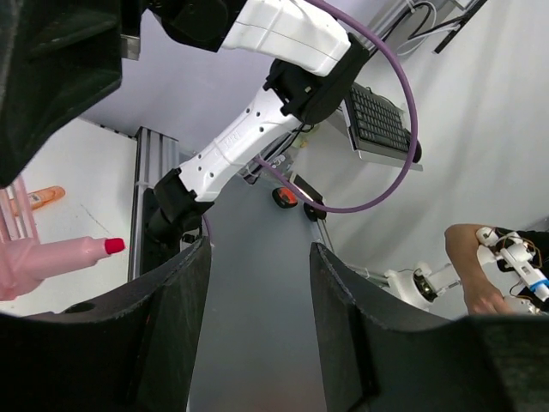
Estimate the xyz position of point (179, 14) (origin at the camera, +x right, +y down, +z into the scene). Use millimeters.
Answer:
(-61, -126, 215)

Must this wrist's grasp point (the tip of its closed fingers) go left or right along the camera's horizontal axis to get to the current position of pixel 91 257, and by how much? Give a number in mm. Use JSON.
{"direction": "left", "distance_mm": 53}

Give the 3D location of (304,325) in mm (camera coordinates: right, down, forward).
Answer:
(68, 252, 721)

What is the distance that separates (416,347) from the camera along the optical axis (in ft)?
0.15

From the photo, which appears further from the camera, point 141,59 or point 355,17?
point 355,17

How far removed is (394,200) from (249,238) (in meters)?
0.85

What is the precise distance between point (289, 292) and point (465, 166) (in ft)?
3.26

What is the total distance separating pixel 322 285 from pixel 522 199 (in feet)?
6.03

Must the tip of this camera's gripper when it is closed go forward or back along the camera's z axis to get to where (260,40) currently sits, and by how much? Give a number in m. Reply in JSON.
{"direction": "forward", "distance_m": 0.153}

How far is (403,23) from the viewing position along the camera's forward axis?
66.8 centimetres

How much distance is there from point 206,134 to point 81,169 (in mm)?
307

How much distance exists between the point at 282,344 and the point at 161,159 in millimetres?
470

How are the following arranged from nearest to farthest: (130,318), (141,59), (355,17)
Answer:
1. (130,318)
2. (141,59)
3. (355,17)

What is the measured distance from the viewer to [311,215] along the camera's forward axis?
3.324 feet

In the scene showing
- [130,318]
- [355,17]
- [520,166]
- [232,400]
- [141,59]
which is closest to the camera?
[130,318]

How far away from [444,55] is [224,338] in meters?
0.93

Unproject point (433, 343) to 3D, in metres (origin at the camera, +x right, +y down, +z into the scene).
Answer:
(0.021, 0.018, 0.043)

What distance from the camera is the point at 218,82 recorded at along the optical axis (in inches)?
28.33

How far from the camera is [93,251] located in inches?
4.28

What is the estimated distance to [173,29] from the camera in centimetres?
22.8

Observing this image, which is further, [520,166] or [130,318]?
[520,166]

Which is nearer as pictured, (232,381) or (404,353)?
(404,353)

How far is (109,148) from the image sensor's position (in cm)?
67.1

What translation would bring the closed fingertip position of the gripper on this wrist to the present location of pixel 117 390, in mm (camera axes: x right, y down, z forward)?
(-26, 20, -81)

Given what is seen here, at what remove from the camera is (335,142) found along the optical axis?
1.06 m

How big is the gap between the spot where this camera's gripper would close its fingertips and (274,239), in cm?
69.2

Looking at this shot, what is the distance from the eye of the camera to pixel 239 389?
0.54m
